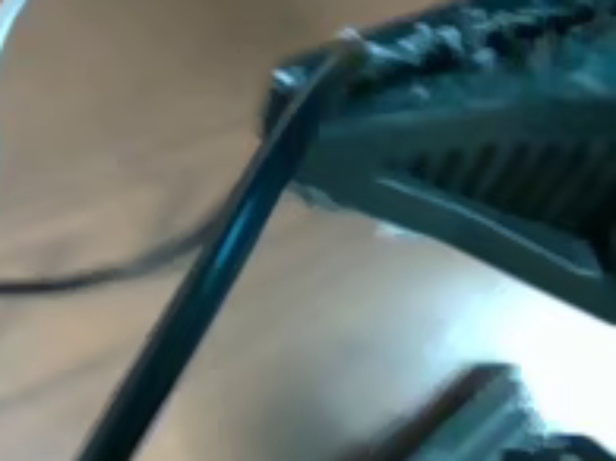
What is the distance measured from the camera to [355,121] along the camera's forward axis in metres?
0.15

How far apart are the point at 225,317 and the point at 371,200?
42.9 cm

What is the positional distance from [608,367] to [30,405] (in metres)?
0.48

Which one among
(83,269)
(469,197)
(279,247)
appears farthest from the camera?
(279,247)

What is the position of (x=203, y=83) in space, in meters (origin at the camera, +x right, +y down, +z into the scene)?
(-0.061, -0.086, 0.589)

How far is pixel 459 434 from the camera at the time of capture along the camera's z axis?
66.4 centimetres

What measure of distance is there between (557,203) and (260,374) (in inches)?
17.33

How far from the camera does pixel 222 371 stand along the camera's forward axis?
575mm

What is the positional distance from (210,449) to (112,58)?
0.22 metres

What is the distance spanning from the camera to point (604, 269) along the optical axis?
0.17m

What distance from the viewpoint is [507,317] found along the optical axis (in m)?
0.74

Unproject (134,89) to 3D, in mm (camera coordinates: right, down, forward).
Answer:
(-96, -78, 556)

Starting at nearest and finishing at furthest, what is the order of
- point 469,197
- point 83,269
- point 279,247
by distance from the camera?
point 469,197 < point 83,269 < point 279,247

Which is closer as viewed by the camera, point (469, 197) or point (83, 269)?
point (469, 197)

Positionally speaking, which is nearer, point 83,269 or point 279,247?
point 83,269

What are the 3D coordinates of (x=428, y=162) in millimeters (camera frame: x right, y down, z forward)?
(17, -10, 154)

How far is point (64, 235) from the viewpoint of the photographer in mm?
518

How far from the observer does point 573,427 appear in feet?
2.55

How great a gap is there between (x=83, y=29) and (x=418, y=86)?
42.2cm

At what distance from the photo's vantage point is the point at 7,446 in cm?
48.5

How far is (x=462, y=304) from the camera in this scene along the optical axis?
715 millimetres
